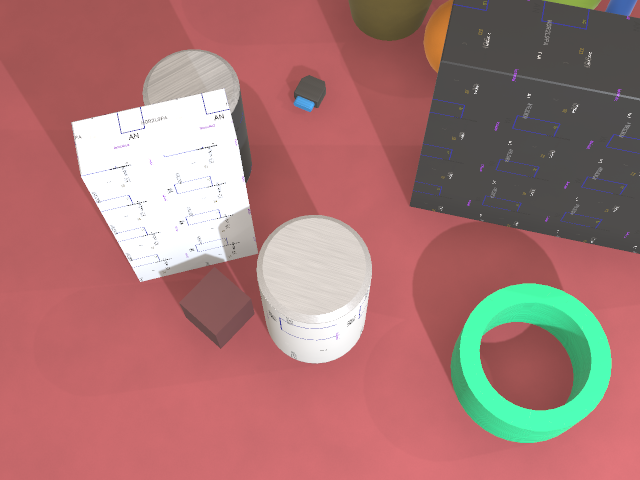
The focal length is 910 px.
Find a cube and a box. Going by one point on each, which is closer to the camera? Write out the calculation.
Cube: pixel (217, 307), depth ≈ 64.9 cm
Box: pixel (169, 183), depth ≈ 55.9 cm
Depths: 55.9 < 64.9
Answer: box
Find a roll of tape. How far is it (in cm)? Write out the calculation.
Position in the image: (561, 325)
Edge pixels: (496, 435), (567, 293)
Size in the image = √((567 − 496)² + (435 − 293)²) = 159 px
Actual size ≈ 11.1 cm
Depth = focal length × actual size ÷ size in the image = 910 × 11.1 ÷ 159 = 63.5 cm
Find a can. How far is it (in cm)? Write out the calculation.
Position in the image: (314, 287)
Edge pixels: (259, 289), (369, 289)
Size in the image = 369 − 259 = 110 px
Actual size ≈ 7.0 cm
Depth = focal length × actual size ÷ size in the image = 910 × 7.0 ÷ 110 = 57.9 cm
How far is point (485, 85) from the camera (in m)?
0.538
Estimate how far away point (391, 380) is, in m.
0.666
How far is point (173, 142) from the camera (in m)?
0.530
